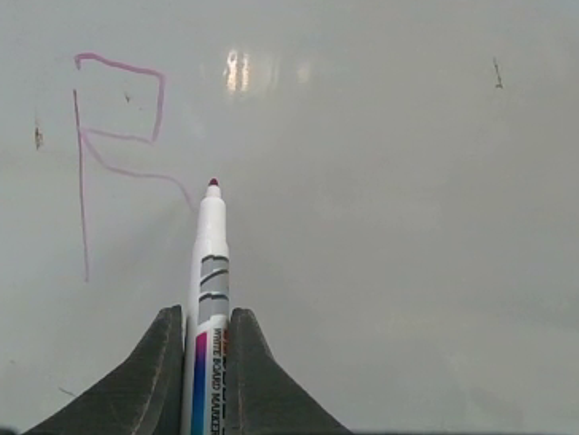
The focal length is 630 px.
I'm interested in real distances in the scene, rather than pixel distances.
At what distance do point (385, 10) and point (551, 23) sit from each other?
0.056 meters

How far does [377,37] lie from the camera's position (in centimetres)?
20.0

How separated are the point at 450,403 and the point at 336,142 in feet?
0.541

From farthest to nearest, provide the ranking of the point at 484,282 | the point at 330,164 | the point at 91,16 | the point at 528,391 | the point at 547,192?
the point at 528,391
the point at 484,282
the point at 547,192
the point at 330,164
the point at 91,16

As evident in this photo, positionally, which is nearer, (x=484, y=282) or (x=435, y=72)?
(x=435, y=72)

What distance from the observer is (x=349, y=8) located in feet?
0.634

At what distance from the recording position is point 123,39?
0.184 m

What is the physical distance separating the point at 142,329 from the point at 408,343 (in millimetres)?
118

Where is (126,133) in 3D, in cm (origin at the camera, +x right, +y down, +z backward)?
(-5.3, -2.7, -20.1)

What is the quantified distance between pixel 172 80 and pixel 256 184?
0.048 metres

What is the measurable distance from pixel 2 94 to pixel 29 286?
75 mm

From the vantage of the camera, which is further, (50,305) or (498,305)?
(498,305)

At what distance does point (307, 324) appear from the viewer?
264mm

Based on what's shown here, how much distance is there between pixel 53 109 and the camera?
0.192 metres

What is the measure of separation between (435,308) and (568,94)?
0.327 feet

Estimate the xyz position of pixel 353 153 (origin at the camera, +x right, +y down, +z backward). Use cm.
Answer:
(2.2, -2.2, -22.2)

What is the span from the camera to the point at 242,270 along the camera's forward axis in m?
0.241

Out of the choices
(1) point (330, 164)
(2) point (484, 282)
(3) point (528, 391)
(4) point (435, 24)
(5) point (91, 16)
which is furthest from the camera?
(3) point (528, 391)

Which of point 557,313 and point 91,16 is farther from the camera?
point 557,313

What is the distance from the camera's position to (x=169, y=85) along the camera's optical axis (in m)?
0.195

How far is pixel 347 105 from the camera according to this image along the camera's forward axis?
0.692ft

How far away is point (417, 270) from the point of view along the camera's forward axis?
0.258m

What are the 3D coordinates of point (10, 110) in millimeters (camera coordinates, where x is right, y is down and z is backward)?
(-87, -33, -189)
